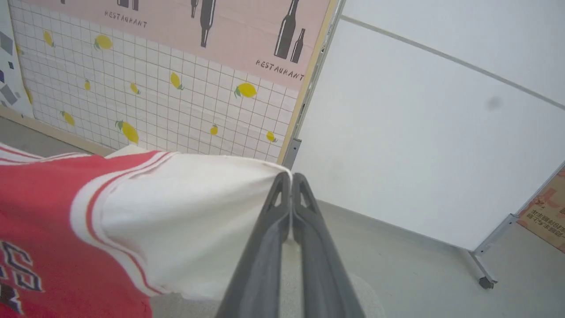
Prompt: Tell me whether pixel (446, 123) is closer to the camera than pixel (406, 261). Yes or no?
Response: Yes.

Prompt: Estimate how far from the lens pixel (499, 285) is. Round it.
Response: 107 cm.

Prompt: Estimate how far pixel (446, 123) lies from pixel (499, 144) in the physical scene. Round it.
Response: 25 cm.

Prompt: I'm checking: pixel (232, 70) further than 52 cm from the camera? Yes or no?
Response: Yes.

